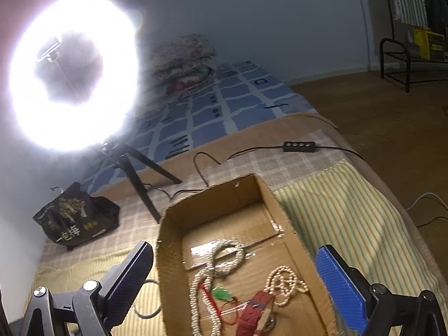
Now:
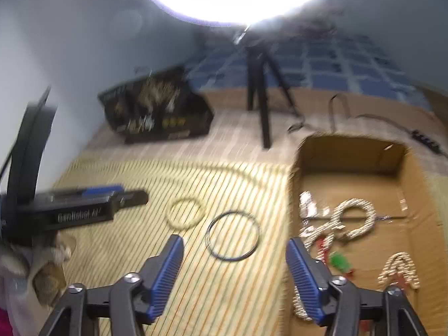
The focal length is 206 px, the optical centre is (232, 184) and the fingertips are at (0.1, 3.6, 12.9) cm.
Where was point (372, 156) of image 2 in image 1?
[230, 196]
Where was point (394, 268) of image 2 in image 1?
[274, 283]
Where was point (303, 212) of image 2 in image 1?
[188, 265]
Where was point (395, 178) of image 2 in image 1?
[263, 203]
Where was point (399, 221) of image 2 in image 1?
[272, 240]
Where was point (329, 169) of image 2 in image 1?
[201, 222]
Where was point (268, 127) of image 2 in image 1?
[152, 204]
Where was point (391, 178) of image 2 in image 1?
[260, 204]
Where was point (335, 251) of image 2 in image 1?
[216, 287]
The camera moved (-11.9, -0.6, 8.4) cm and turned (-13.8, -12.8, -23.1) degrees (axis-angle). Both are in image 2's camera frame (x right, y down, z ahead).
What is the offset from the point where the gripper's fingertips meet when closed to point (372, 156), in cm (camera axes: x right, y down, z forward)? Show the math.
In image 1: (230, 196)
Lens distortion: too large to triangulate
Depth by eye ≈ 23.3 cm
Right of the camera ≈ 19.2 cm
Down from the camera ≈ -3.9 cm
Offset = (right, down, depth) − fingertips = (19.2, -3.9, 23.3) − (0.1, 3.6, 12.9) = (19.1, -7.5, 10.4) cm
Between the fingers? no
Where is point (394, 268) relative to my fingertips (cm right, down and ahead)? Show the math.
In image 1: (274, 283)
Lens distortion: too large to triangulate
Depth by eye ≈ 16.7 cm
Right of the camera ≈ 18.7 cm
Down from the camera ≈ 9.7 cm
Offset = (right, down, depth) − fingertips = (18.7, 9.7, 16.7) − (0.1, 3.6, 12.9) = (18.6, 6.1, 3.8) cm
Between the fingers? no
